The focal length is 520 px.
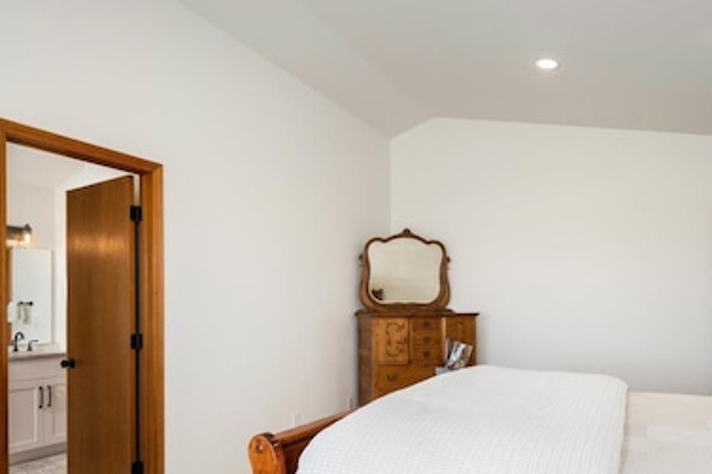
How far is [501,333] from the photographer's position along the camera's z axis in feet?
14.5

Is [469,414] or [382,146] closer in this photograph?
[469,414]

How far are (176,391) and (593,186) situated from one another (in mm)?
3544

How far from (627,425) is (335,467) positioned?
1110 mm

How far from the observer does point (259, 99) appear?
354cm

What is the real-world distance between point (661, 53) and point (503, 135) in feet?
5.97

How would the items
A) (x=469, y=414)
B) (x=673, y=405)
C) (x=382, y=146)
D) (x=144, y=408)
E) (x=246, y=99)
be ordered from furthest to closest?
(x=382, y=146)
(x=246, y=99)
(x=144, y=408)
(x=673, y=405)
(x=469, y=414)

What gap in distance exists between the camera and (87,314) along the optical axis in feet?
9.93

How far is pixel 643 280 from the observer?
405 centimetres

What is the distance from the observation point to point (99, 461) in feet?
9.37

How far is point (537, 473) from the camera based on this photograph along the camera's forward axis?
1106mm

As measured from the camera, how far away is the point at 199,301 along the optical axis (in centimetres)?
297

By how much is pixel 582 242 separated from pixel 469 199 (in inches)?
41.1

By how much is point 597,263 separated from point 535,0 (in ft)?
7.80

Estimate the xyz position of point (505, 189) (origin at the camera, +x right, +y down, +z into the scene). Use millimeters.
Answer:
(1322, -392, 4582)

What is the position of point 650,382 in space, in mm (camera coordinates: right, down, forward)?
(2358, 1167, 3918)

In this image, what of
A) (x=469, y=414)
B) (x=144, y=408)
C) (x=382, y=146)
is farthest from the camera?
(x=382, y=146)

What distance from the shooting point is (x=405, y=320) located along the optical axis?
4009 mm

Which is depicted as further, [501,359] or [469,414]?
[501,359]

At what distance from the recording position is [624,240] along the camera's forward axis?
4.14m

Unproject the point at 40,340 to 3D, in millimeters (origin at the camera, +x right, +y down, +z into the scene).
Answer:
(-2784, 942, 4587)

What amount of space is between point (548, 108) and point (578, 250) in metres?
1.17
